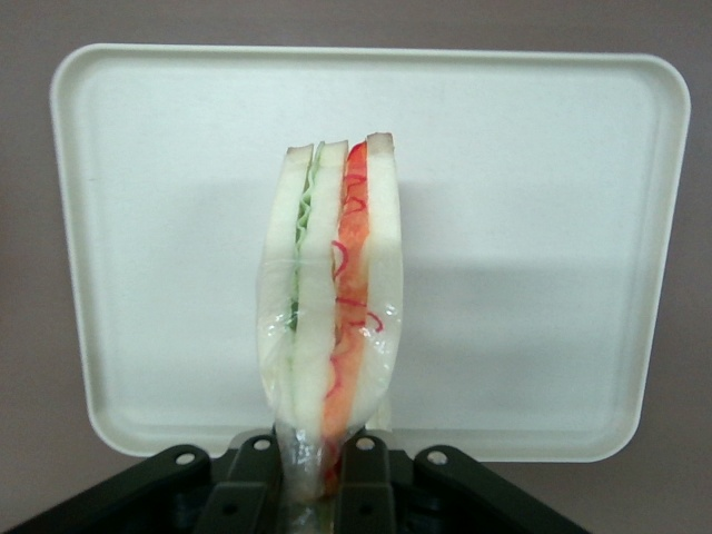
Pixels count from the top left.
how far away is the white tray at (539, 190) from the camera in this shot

That's 273 mm.

